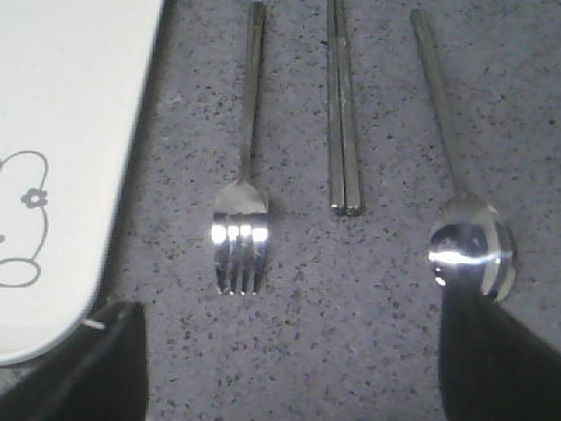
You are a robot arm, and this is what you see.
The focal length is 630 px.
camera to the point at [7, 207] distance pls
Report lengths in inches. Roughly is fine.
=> 11 in
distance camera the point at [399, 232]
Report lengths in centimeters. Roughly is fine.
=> 28 cm
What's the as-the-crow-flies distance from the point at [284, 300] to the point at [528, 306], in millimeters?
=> 100 mm
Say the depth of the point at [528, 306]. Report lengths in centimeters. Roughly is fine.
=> 26 cm
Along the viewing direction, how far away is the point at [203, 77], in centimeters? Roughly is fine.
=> 33 cm
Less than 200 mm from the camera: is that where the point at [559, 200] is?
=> no
